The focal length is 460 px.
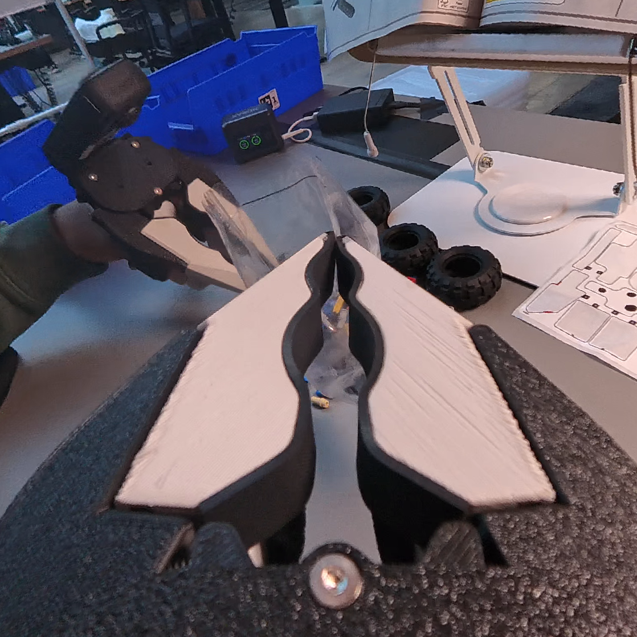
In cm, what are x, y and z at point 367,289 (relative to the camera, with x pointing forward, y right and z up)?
(10.8, 1.2, 0.7)

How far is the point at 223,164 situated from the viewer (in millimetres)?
669

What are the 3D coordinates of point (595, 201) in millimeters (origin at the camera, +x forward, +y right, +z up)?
(374, 237, 101)

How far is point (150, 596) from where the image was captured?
0.176 ft

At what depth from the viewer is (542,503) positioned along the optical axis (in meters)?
0.07

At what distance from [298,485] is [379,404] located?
1.9 centimetres

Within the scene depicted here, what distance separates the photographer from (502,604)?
0.05 m

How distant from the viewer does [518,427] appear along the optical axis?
7.5cm

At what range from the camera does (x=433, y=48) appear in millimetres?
298

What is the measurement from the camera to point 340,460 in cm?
28.2

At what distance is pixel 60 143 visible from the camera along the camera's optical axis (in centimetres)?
31.5

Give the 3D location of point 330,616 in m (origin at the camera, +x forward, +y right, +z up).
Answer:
(0.054, 0.002, -0.033)

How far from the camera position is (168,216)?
361mm
